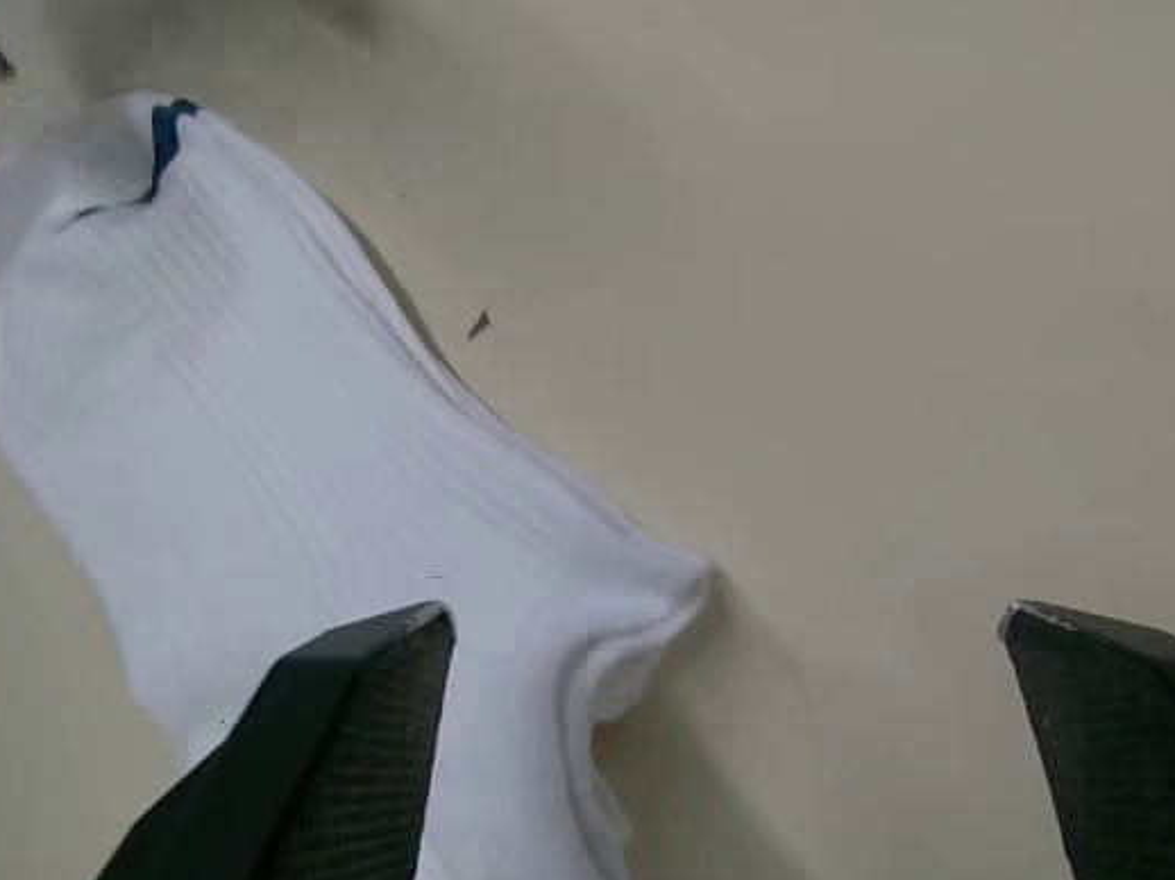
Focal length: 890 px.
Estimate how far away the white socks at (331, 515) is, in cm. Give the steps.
True size ≈ 9.0 cm
Endpoints: (140, 707), (464, 383)
Size in the image = sqrt((464 - 140)^2 + (707 - 383)^2) = 458 px
Distance from the camera = focal length * true size / size in the image = 890 * 9.0 / 458 = 17.5 cm
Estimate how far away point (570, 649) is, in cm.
15.6
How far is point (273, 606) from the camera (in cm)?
17.2
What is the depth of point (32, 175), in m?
0.237
